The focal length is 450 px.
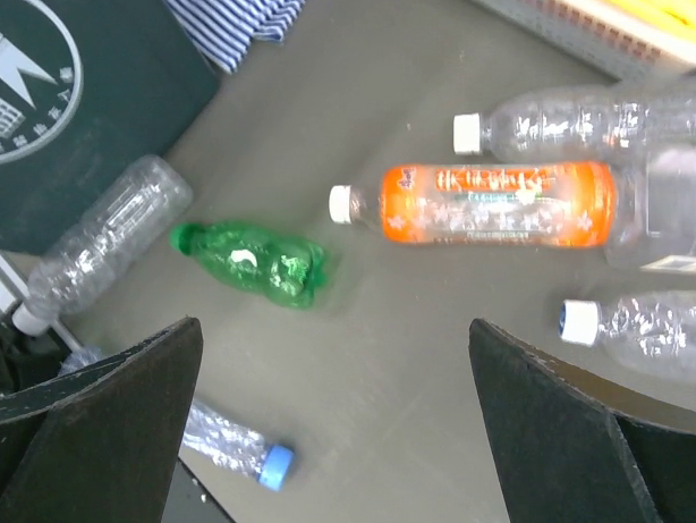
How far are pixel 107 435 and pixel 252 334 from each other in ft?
1.086

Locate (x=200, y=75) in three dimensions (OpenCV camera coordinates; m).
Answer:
(-0.145, -0.182, 0.434)

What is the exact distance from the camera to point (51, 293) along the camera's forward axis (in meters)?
0.411

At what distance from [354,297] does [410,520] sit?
0.189 meters

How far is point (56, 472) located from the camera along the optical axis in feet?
0.237

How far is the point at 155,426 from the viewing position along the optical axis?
4.36 inches

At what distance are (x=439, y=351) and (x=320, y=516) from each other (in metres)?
0.173

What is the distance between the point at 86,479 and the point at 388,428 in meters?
0.320

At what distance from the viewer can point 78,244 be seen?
412 millimetres

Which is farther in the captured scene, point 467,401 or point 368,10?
point 368,10

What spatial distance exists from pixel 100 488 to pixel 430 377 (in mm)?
316

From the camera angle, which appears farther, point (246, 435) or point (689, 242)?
point (246, 435)

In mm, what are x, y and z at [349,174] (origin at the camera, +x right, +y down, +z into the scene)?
(2, -83, 425)

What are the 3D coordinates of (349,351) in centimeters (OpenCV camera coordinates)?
(0.2, 7.9, 39.2)

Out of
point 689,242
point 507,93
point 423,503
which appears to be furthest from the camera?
point 507,93

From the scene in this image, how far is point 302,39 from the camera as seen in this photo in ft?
1.531

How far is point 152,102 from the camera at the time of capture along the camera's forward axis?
40.6 centimetres

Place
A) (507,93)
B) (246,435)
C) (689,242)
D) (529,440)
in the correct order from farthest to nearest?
(507,93), (246,435), (689,242), (529,440)

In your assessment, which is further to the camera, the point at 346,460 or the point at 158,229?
the point at 158,229

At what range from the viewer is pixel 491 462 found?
0.351m

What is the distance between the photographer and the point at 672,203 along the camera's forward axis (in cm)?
28.9

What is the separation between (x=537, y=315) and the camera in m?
0.365

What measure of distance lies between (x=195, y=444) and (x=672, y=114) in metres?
0.461
